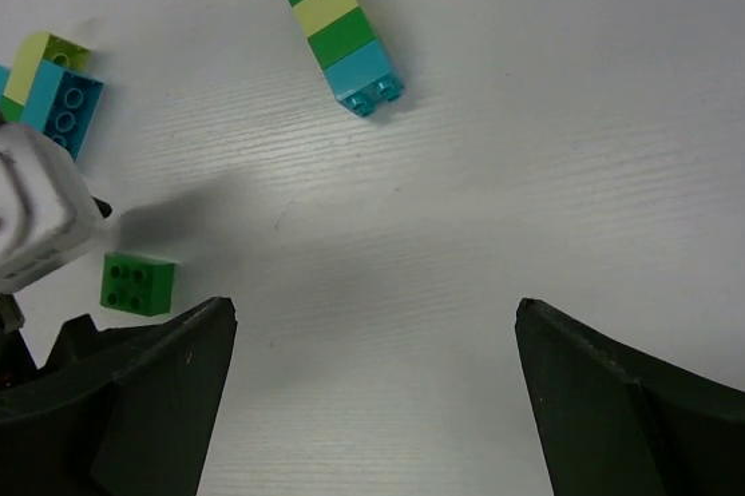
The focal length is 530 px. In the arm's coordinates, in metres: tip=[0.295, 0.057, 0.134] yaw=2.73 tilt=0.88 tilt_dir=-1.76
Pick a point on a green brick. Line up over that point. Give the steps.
Green brick: pixel (138, 284)
Where the gripper would land: (444, 274)
Offset right in the image ≈ -0.174 m
Offset up in the image ≈ -0.005 m
Image right, in the arm's axes = (cos(yaw), sin(yaw)) = (cos(2.73), sin(2.73)) = (-0.916, 0.400)
Image up, in the arm's axes = (-sin(yaw), cos(yaw)) = (-0.400, -0.916)
Move = offset right * image right + offset up * image up = -0.174 * (-0.916, 0.400) + (-0.005) * (-0.400, -0.916) = (0.161, -0.065) m
Target = tip + move = (0.295, 0.057) + (0.161, -0.065) = (0.456, -0.008) m
Distance to move = sqrt(0.161^2 + (-0.065)^2) = 0.174 m
Lined up to begin with (within 0.02 m)? 0.174 >= 0.02, so no
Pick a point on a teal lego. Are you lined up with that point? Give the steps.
Teal lego: pixel (63, 94)
Where the gripper would land: (444, 274)
Offset right in the image ≈ -0.227 m
Offset up in the image ≈ 0.109 m
Image right, in the arm's axes = (cos(yaw), sin(yaw)) = (cos(2.73), sin(2.73)) = (-0.916, 0.400)
Image up, in the arm's axes = (-sin(yaw), cos(yaw)) = (-0.400, -0.916)
Move = offset right * image right + offset up * image up = -0.227 * (-0.916, 0.400) + 0.109 * (-0.400, -0.916) = (0.164, -0.191) m
Target = tip + move = (0.295, 0.057) + (0.164, -0.191) = (0.459, -0.134) m
Distance to move = sqrt(0.164^2 + (-0.191)^2) = 0.252 m
Lined up (within 0.02 m)? 0.252 >= 0.02, so no
